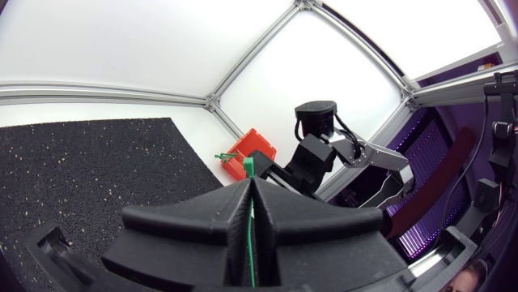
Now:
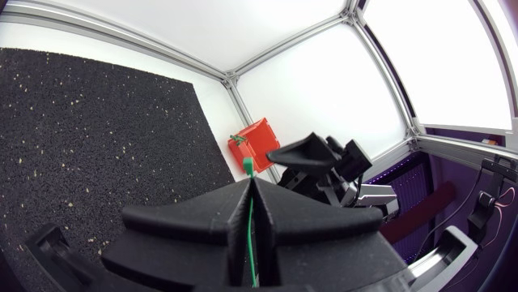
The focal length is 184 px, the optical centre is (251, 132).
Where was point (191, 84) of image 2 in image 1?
[169, 118]
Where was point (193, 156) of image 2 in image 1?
[181, 185]
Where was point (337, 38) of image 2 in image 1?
[301, 26]
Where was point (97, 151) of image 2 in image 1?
[87, 196]
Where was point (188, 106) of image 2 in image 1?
[170, 139]
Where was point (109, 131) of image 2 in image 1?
[95, 178]
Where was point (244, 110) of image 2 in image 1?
[234, 127]
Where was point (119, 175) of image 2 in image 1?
[109, 214]
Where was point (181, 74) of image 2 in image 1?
[158, 111]
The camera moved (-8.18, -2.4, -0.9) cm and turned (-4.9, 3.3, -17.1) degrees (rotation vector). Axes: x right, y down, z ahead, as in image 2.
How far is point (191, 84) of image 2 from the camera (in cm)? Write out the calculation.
Same point in image 1: (169, 118)
Lens distortion: too large to triangulate
Estimated depth ~ 56.7 cm
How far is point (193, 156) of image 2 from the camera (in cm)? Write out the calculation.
Same point in image 1: (181, 185)
Lens distortion: too large to triangulate
Estimated depth ~ 42.0 cm
